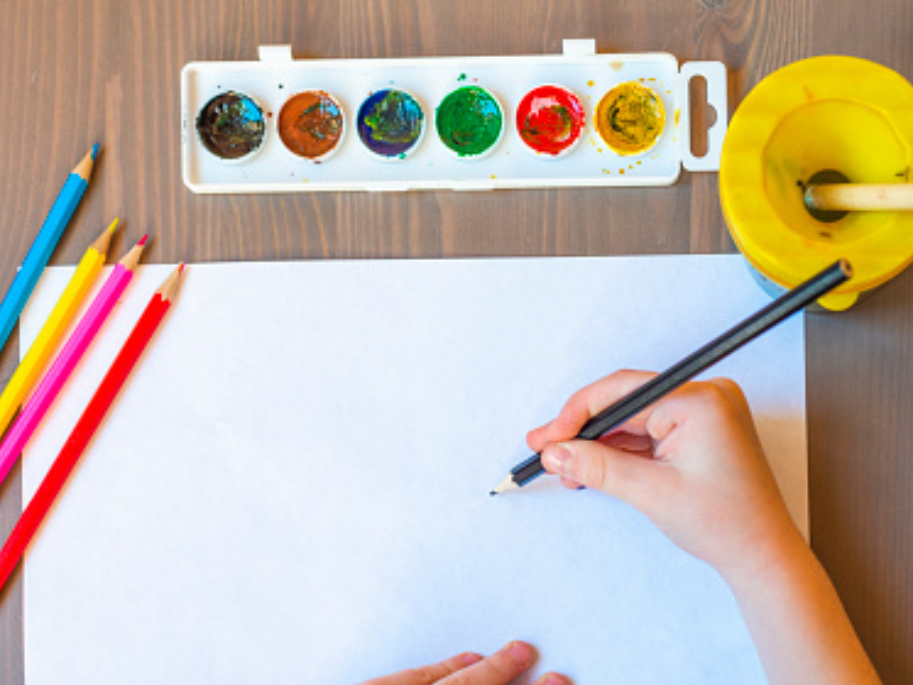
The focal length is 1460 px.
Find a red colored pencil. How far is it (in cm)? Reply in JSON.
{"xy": [57, 470], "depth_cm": 55.5}
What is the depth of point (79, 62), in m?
0.568
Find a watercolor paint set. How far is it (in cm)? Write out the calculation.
Position in the image: (446, 123)
Edges: (182, 128), (725, 113)
Span in the image = √((725 − 182)² + (128 − 113)²) = 543 px
True span ≈ 20.8 cm
Distance from the camera = focal length × true span ÷ span in the image = 1460 × 20.8 ÷ 543 = 55.9 cm
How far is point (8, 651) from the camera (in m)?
0.557
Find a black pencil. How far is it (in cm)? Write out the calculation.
Position in the image: (693, 365)
Edges: (493, 492), (848, 265)
Span in the image = √((848 − 493)² + (492 − 265)²) = 421 px
True span ≈ 13.8 cm
Distance from the camera = focal length × true span ÷ span in the image = 1460 × 13.8 ÷ 421 = 47.9 cm
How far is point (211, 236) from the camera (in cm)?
56.5
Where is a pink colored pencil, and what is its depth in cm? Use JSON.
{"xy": [18, 439], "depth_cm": 55.7}
